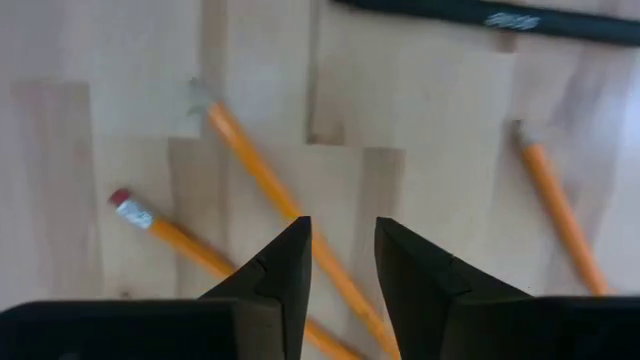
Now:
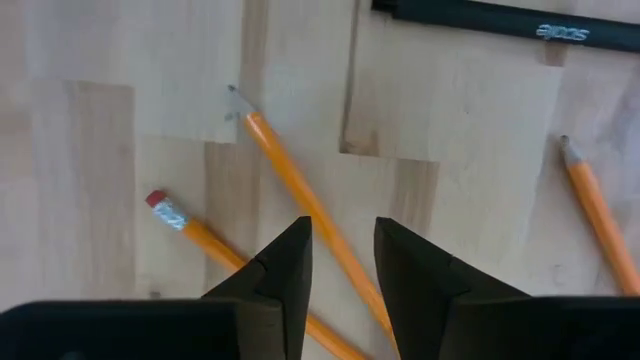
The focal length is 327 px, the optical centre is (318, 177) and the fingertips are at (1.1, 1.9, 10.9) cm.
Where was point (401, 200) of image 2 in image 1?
[368, 188]
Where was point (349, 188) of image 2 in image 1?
[317, 179]
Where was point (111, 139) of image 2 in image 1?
[68, 138]
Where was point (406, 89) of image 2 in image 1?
[369, 79]
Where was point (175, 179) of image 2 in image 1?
[139, 177]
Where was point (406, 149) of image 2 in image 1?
[371, 138]
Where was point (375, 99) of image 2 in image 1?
[339, 90]
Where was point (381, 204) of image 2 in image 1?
[349, 193]
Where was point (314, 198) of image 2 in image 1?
[284, 191]
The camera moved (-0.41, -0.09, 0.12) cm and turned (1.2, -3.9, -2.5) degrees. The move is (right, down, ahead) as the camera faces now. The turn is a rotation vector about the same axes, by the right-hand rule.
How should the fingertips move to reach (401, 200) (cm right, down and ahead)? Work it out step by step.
Match in image 1: (368, 188)
Lens distortion: small, but the parallax is too slight for a reliable depth
Depth by eye: about 14.2 cm
Right of the camera = (x - centre x) * depth / focal length = (401 - 318) * 14.2 / 327 = 3.6 cm
Down from the camera = (y - centre y) * depth / focal length = (200 - 177) * 14.2 / 327 = 1.0 cm
From the fingertips = (right, down, depth) - fingertips = (3.6, 1.0, 14.2) - (1.1, 1.9, 10.9) = (2.5, -0.9, 3.3) cm
Would the fingertips close on that exact spot? no
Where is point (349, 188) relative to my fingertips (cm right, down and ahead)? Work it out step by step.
Match in image 1: (317, 179)
Lens distortion: small
Corrected for the turn = (317, 179) rotated by (-1.2, 3.9, 2.5) degrees = (339, 186)
Parallax in x = 339 - 349 = -10 px
Pixels from centre = 339 - 318 = 21 px
Depth = (focal length * move right - pixels from centre * move ahead) / parallax = (327 * (-0.41) - 21 * 0.12) / (-10) = (-134.07 - 2.52) / (-10) = -136.59 / (-10) = 13.7 cm
Right of the camera = (x - centre x) * depth / focal length = (349 - 318) * 13.7 / 327 = 1.3 cm
Down from the camera = (y - centre y) * depth / focal length = (188 - 177) * 13.7 / 327 = 0.5 cm
From the fingertips = (right, down, depth) - fingertips = (1.3, 0.5, 13.7) - (1.1, 1.9, 10.9) = (0.2, -1.4, 2.8) cm
Would the fingertips close on that exact spot? no
